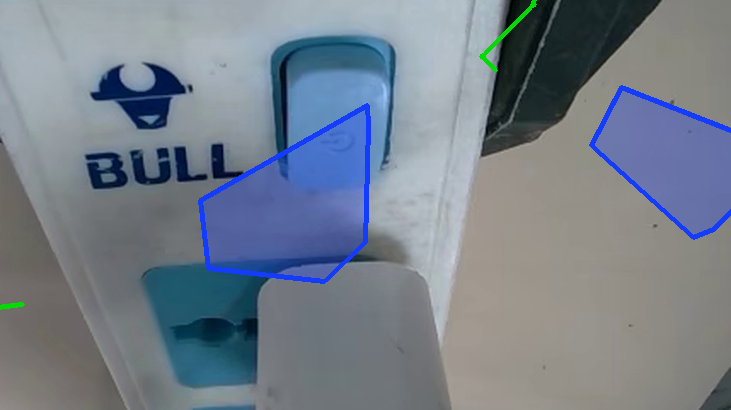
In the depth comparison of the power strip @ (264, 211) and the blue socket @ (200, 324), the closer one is the power strip.
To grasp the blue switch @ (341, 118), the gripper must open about 1.1 cm.
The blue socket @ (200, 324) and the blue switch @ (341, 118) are 4.8 cm apart.
